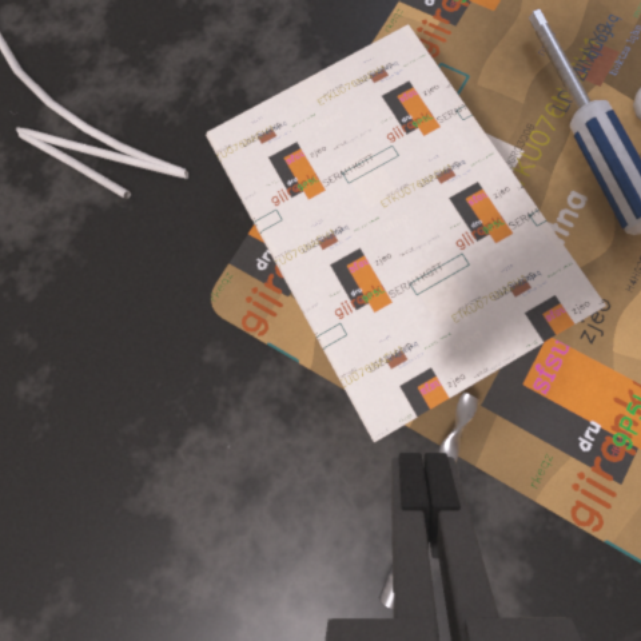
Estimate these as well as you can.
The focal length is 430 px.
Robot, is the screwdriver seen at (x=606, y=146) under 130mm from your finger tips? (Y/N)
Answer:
N
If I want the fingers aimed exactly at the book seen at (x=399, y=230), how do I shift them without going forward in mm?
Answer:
4 to the left, 67 up
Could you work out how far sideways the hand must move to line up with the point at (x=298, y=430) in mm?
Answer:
56 to the left
